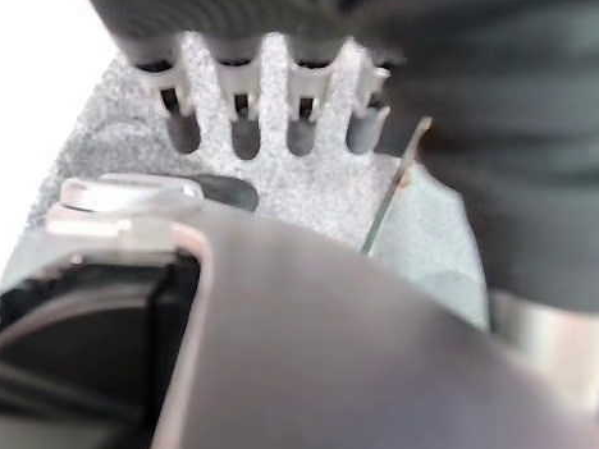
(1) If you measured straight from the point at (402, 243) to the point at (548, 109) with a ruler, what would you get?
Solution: Roughly 76.8 centimeters.
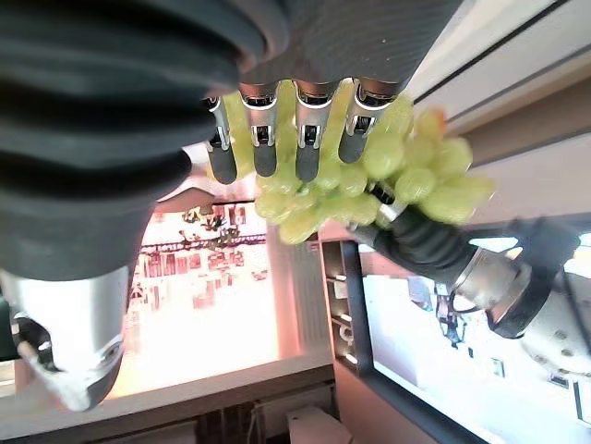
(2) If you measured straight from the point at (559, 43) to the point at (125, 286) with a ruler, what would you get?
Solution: Roughly 166.9 centimeters.
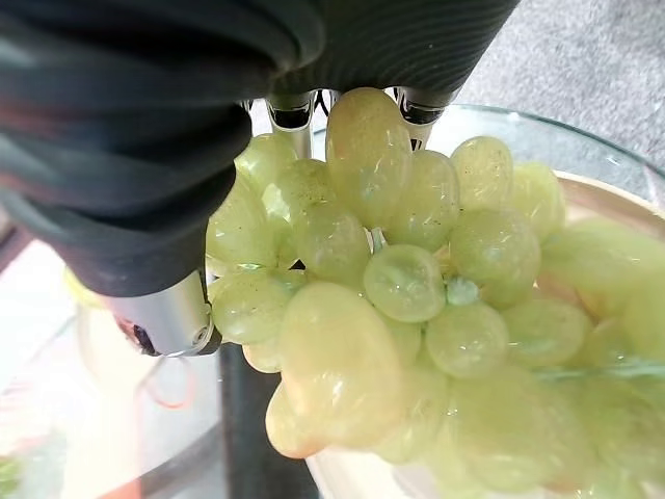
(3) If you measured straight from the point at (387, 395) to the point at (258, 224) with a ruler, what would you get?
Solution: Roughly 6.2 centimeters.
